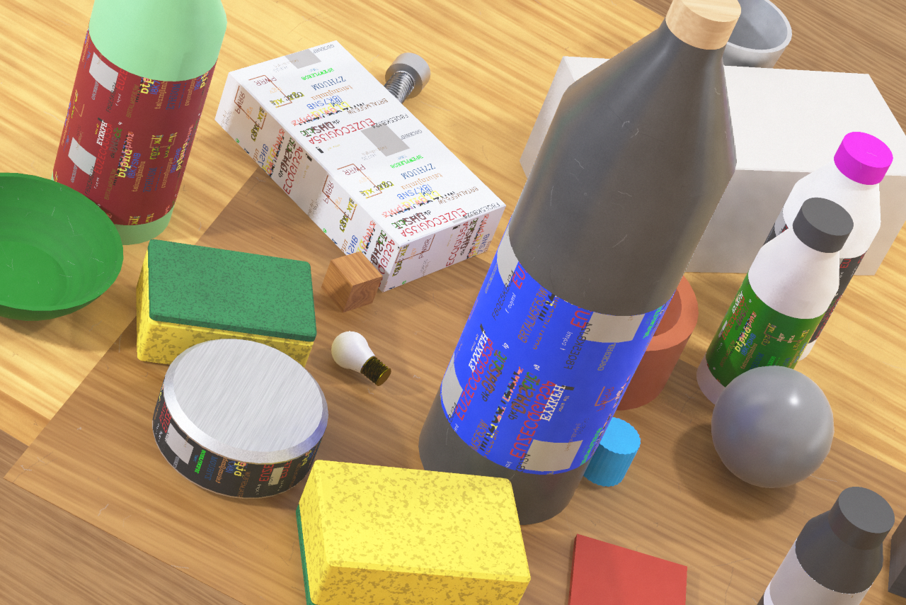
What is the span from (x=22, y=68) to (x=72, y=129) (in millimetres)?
134

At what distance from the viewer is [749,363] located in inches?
51.43

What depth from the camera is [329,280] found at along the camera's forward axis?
129.7cm

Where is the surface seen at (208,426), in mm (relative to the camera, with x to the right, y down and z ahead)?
(-120, 61, 1154)

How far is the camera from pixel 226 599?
2.227 metres

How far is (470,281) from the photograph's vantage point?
1.346 metres

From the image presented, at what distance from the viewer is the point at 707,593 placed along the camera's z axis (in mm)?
1224

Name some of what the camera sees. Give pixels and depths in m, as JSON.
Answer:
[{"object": "bottle", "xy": [834, 553], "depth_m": 1.162}, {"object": "bolt", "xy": [407, 76], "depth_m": 1.438}]

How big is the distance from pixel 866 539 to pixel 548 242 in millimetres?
220

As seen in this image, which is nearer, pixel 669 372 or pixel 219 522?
pixel 219 522

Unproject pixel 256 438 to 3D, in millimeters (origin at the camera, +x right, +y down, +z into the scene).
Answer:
(-97, 67, 1158)

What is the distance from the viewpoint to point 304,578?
1145 millimetres

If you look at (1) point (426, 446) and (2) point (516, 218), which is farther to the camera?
(1) point (426, 446)

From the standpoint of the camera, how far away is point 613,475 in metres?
1.253

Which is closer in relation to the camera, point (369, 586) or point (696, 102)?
point (696, 102)

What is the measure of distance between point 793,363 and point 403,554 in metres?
0.298

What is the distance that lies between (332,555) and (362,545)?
0.018 metres

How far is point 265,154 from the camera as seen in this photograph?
135.5 centimetres
